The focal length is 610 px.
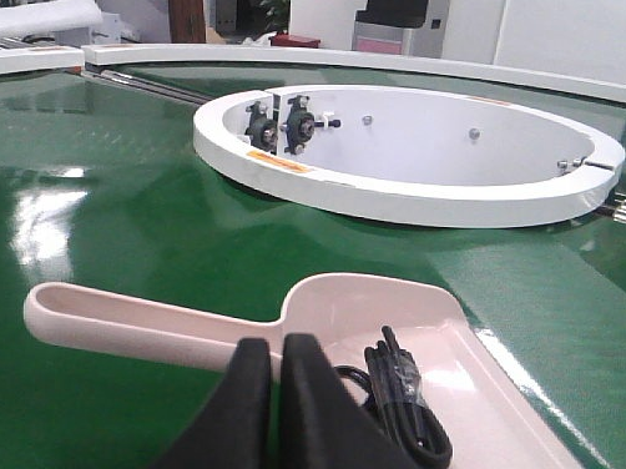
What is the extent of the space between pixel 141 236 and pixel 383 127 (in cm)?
69.7

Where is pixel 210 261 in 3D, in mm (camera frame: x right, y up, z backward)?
(-89, -23, -522)

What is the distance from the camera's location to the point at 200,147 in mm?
755

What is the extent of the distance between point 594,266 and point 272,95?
1.921 feet

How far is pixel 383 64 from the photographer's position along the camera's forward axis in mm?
1634

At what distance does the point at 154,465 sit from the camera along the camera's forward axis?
0.264ft

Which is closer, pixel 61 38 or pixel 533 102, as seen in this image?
pixel 533 102

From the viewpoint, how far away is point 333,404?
0.095 m

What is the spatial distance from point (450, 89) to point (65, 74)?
849 mm

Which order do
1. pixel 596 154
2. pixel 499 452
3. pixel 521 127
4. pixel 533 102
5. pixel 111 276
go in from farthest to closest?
pixel 533 102, pixel 521 127, pixel 596 154, pixel 111 276, pixel 499 452

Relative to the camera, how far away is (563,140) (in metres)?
0.970

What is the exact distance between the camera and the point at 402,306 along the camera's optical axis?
0.441 metres

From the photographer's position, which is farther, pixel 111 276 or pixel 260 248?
pixel 260 248

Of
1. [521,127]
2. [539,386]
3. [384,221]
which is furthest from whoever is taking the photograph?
[521,127]

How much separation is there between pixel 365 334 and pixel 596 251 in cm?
31.4

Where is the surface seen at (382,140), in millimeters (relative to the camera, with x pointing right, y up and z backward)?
(128, 177, -1159)

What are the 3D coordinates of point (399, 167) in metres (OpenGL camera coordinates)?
(0.161, 0.125, -1.165)

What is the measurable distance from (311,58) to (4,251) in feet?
4.098

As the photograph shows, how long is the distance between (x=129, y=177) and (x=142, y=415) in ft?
1.310

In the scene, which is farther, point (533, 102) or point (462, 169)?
point (533, 102)

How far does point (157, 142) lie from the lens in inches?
32.27

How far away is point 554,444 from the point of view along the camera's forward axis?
13.96 inches

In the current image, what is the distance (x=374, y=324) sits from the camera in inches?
17.15
